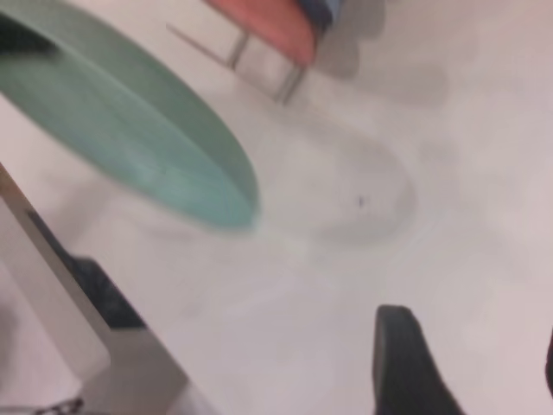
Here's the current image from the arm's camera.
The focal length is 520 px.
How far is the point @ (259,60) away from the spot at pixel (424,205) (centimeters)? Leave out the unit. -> 23.1
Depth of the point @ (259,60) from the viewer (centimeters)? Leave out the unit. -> 53.0
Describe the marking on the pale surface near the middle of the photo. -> There is a small dark spot on it, within a faint greyish shadow.
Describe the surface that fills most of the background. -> It is a plain, smooth, pale off-white surface with soft shadows.
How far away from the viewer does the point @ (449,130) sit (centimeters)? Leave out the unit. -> 40.5
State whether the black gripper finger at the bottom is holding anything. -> It isn't holding anything that can be seen.
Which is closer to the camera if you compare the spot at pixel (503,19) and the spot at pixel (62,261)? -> spot at pixel (503,19)
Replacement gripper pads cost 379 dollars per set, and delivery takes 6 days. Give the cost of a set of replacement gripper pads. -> 379 dollars
